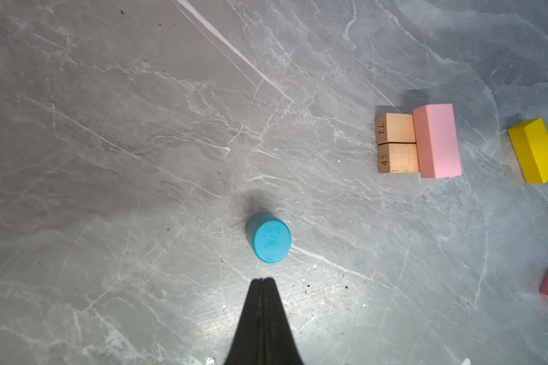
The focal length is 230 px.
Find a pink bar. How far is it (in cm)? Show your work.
Location: (437, 146)
Endpoints: (431, 104), (442, 177)
Apparent size = √((442 - 431)² + (177 - 104)²) = 74 px
Real size ≈ 6.0 cm
Depth = focal length · real size / apparent size = 230 · 6.0 / 74 = 18.6 cm
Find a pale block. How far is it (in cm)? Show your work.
Location: (396, 154)
Endpoints: (378, 158), (417, 158)
Apparent size = 417 - 378 = 39 px
Real size ≈ 3.5 cm
Depth = focal length · real size / apparent size = 230 · 3.5 / 39 = 20.6 cm
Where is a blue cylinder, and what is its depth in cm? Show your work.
Location: (268, 232)
Endpoints: (252, 246), (286, 226)
Apparent size = √((286 - 252)² + (246 - 226)²) = 39 px
Real size ≈ 2.7 cm
Depth = focal length · real size / apparent size = 230 · 2.7 / 39 = 15.9 cm
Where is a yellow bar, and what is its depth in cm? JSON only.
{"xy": [530, 137], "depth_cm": 24.0}
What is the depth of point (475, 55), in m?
0.252
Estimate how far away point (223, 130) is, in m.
0.188
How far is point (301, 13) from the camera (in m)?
0.210
